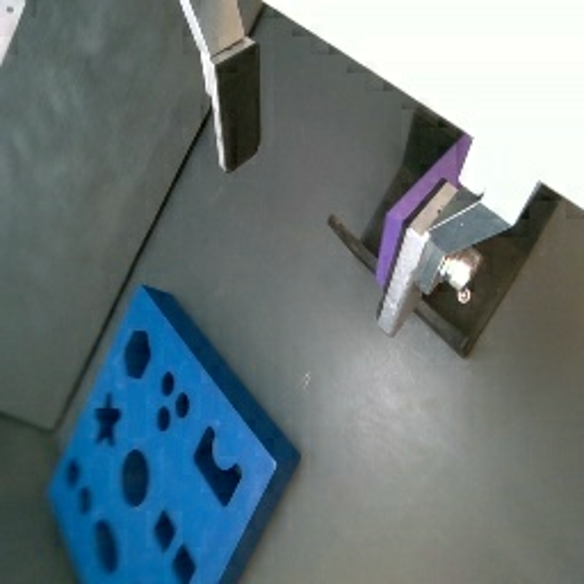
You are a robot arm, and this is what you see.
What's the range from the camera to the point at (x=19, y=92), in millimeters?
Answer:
411 millimeters.
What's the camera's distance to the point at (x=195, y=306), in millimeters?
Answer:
432 millimeters.
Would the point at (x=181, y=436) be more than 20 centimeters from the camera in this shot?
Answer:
Yes.
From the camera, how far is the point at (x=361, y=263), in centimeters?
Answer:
34.3 centimeters.
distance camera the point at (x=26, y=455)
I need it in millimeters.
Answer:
478 millimeters.
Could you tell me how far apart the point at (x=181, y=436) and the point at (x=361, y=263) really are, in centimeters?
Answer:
21.7 centimeters.
